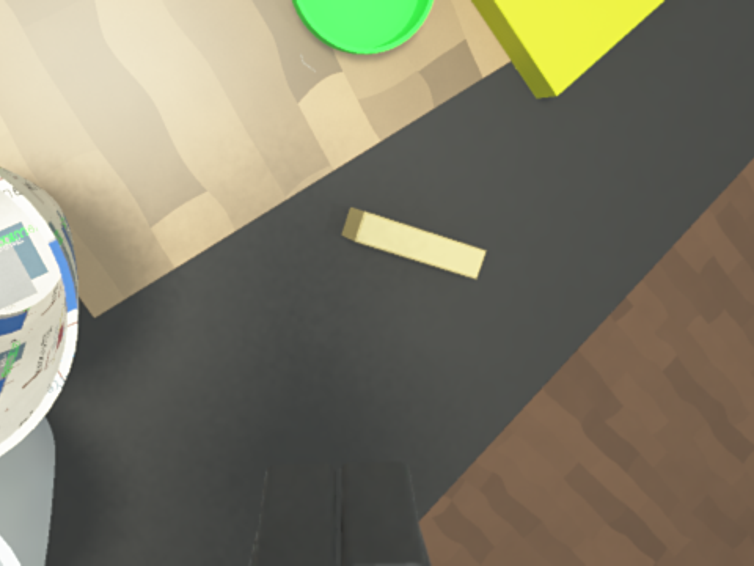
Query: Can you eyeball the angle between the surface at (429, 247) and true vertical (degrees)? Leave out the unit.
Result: 90
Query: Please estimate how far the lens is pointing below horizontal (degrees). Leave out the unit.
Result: 70
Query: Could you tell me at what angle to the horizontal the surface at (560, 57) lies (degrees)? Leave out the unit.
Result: 0
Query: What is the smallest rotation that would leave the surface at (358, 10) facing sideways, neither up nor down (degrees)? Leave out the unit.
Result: 90
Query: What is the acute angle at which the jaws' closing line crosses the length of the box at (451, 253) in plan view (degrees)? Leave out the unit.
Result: 20
